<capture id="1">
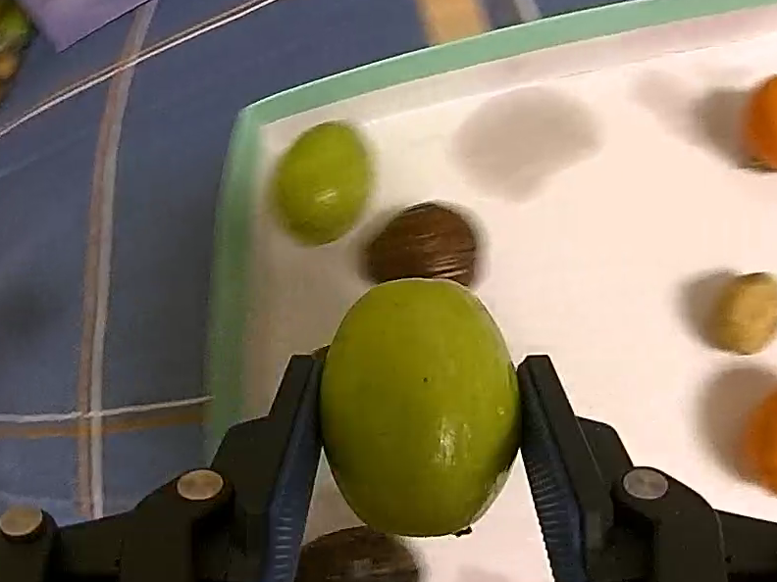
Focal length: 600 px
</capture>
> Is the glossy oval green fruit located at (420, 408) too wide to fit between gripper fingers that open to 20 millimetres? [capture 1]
Yes.
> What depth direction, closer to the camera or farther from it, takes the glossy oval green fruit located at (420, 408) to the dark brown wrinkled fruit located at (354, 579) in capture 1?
Farther.
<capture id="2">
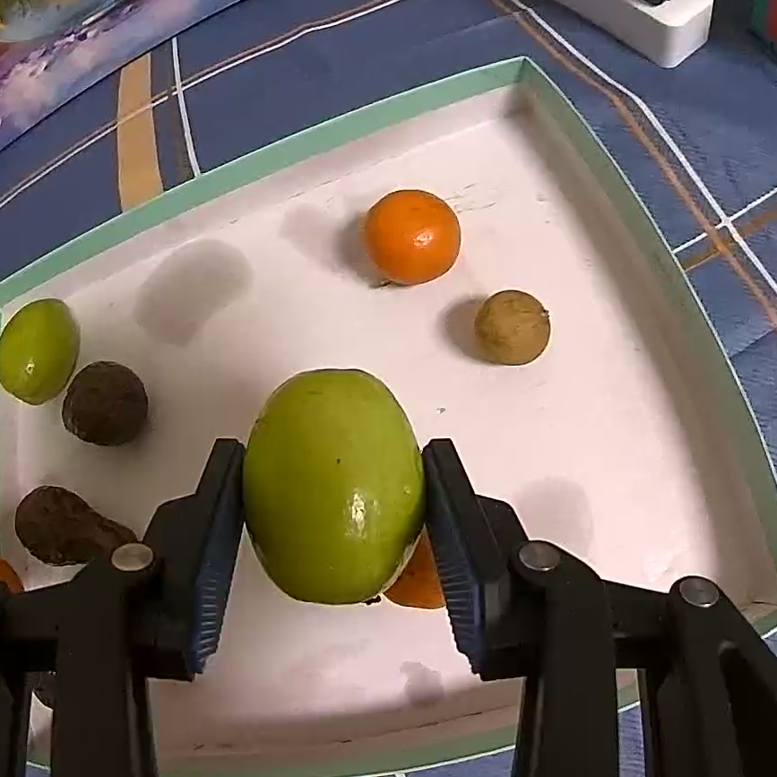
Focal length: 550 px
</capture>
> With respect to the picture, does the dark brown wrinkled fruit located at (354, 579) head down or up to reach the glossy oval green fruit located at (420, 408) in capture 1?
Up.
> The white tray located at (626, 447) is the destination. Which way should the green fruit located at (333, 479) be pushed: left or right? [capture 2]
Right.
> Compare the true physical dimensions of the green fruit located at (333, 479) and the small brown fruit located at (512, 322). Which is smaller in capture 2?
The small brown fruit.
